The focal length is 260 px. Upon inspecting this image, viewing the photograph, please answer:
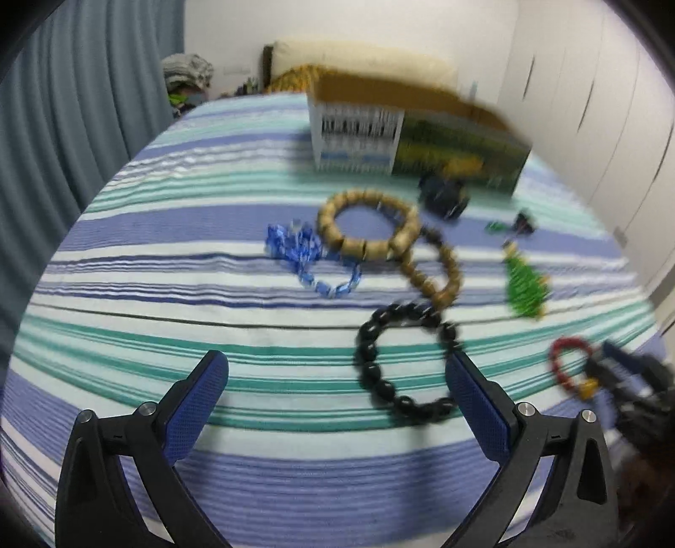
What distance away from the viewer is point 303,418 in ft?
0.39

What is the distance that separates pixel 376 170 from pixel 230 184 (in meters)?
0.16

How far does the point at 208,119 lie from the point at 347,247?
46.8cm

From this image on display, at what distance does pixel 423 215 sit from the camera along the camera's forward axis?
235 millimetres

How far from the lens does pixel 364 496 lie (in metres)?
0.09

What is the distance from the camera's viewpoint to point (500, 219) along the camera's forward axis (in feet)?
0.82

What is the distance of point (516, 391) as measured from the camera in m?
0.13

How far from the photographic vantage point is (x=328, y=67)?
5.228 feet

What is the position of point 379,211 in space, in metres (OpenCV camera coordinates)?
(0.040, -0.062, 0.231)

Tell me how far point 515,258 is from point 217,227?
0.873 ft

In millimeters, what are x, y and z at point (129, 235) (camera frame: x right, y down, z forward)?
(-198, -42, 190)

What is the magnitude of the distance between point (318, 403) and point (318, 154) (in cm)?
23.6

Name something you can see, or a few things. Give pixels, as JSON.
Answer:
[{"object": "blue crystal bracelet", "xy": [303, 249]}, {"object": "pale wooden bracelet", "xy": [366, 246]}, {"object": "brown bead bracelet", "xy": [452, 269]}, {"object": "black bead bracelet", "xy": [366, 366]}, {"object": "red bracelet", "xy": [556, 366]}]

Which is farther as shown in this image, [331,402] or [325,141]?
[325,141]

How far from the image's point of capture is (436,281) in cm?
18.2

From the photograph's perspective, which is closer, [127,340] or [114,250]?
[127,340]

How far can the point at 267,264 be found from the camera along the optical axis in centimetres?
18.0

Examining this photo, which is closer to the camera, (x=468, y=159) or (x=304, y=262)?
(x=304, y=262)
